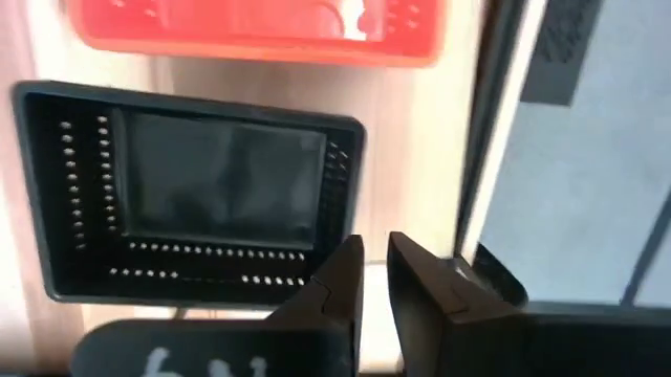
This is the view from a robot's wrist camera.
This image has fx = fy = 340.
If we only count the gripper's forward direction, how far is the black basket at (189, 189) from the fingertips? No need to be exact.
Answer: Roughly 6 in.
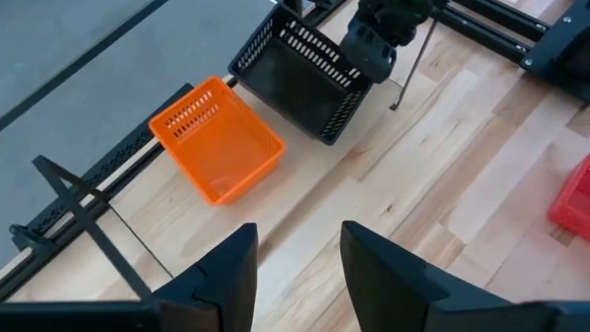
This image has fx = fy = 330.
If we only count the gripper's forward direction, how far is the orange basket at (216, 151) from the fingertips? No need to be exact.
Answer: Roughly 14 in.
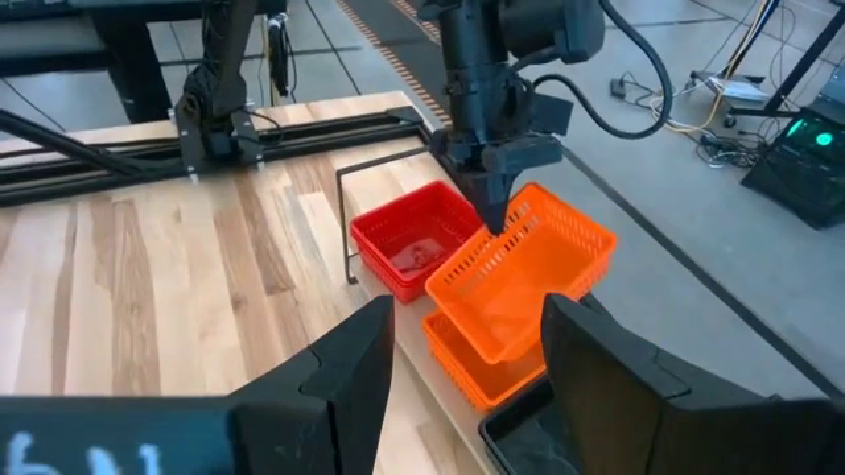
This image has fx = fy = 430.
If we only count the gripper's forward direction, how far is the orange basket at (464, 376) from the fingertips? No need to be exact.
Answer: Roughly 11 in.
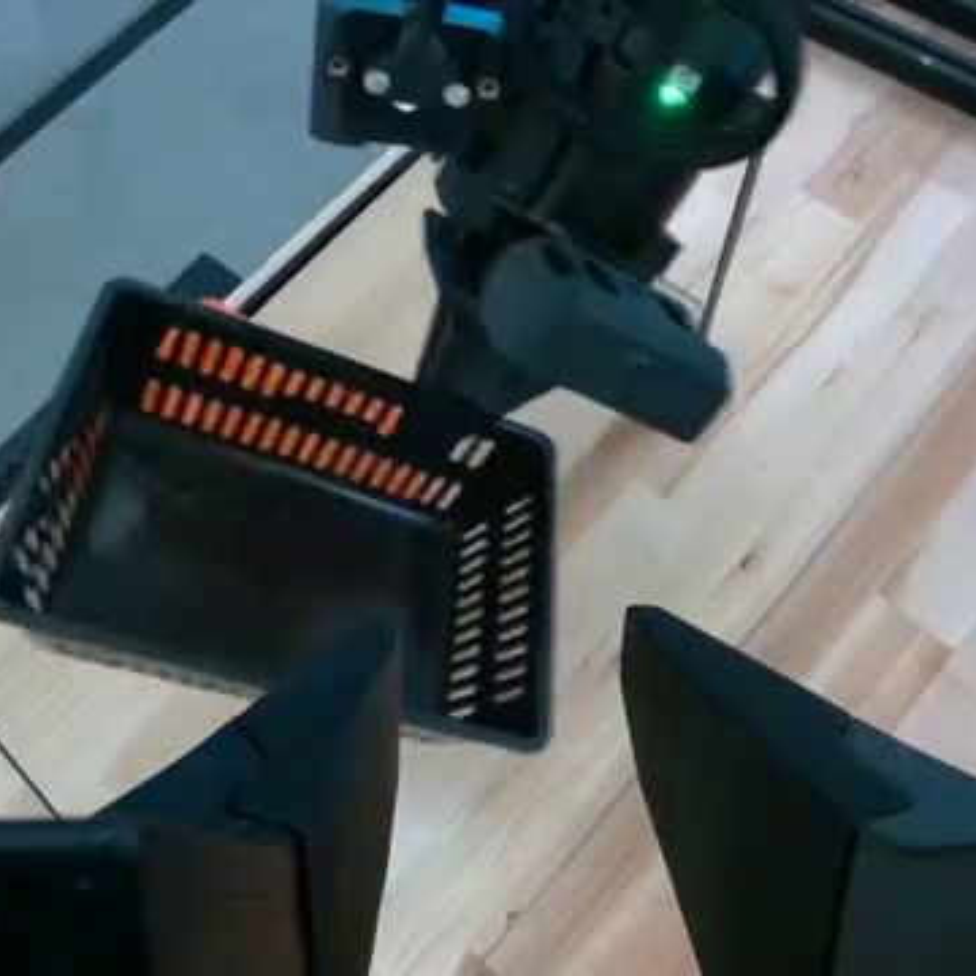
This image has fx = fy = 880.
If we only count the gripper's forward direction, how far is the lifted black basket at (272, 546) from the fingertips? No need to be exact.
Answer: Roughly 7 in.
